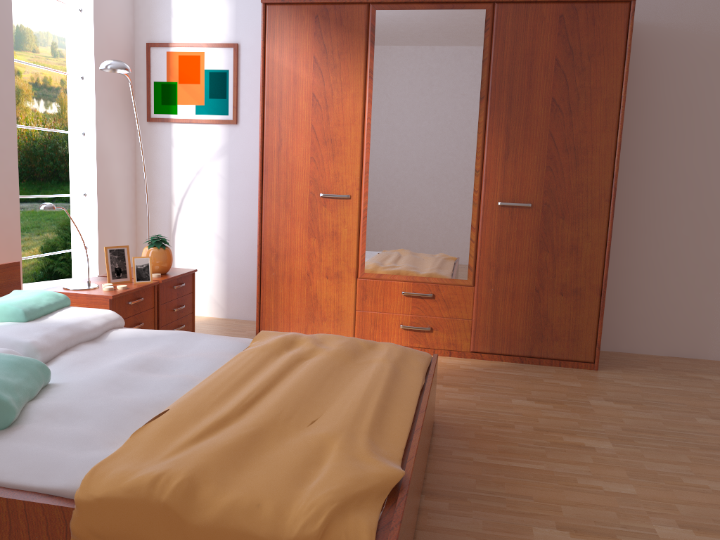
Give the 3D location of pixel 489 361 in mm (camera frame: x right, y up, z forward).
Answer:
(749, -526, 3601)

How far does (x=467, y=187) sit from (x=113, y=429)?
2361mm

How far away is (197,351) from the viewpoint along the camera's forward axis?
249 centimetres

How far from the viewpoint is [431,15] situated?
3397 millimetres

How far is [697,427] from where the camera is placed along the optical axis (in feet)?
8.92

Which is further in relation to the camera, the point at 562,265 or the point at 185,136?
the point at 185,136

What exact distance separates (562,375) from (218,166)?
8.40ft

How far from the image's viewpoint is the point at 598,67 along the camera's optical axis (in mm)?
3286

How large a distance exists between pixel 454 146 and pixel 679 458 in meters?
1.90

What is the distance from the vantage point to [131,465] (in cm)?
145

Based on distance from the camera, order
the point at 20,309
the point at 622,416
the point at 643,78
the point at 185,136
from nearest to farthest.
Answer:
1. the point at 20,309
2. the point at 622,416
3. the point at 643,78
4. the point at 185,136

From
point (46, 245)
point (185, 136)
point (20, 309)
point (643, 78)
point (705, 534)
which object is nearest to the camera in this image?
point (705, 534)

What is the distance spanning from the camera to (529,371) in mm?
3429

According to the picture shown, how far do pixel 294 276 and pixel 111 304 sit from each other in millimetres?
1152

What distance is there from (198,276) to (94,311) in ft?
5.45

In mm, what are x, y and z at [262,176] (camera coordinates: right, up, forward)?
(-580, 559, 3715)

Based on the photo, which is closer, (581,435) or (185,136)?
(581,435)

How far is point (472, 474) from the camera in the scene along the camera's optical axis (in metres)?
2.20

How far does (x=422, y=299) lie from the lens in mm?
3635

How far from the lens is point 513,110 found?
339 centimetres

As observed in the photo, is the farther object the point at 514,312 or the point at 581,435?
the point at 514,312

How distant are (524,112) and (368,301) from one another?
4.51 ft

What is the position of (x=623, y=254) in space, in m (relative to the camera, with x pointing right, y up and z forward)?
(1.62, 0.09, 3.83)
